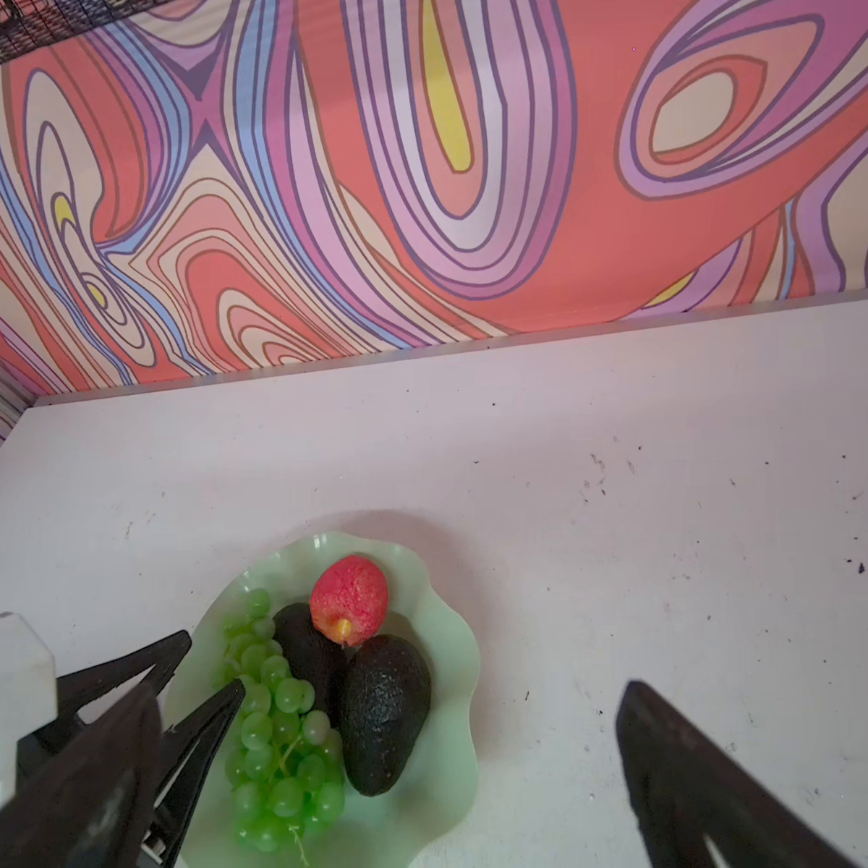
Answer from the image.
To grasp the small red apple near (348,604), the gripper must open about 5 cm.
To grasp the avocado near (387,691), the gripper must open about 5 cm.
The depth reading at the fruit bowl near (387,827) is 31 cm.
